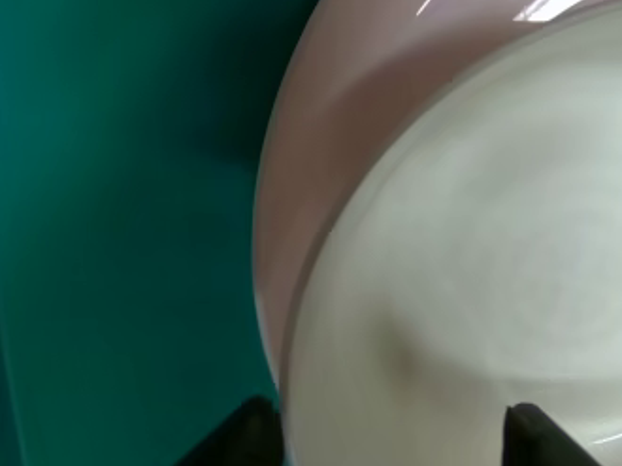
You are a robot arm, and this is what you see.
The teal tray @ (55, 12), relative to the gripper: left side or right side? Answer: Left
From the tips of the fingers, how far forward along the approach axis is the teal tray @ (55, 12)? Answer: 57 mm
